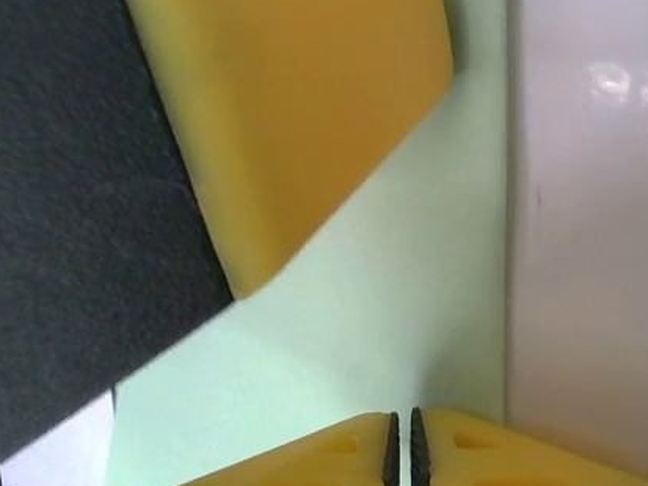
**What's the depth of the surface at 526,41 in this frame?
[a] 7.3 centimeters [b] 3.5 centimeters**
[a] 7.3 centimeters

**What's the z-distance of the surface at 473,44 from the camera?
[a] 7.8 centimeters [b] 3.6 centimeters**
[a] 7.8 centimeters

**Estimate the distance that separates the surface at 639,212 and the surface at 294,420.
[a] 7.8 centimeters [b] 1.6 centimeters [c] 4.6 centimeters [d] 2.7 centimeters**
[a] 7.8 centimeters

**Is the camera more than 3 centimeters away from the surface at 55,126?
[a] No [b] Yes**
[b] Yes

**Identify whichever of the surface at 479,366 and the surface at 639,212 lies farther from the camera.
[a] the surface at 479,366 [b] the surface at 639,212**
[a] the surface at 479,366

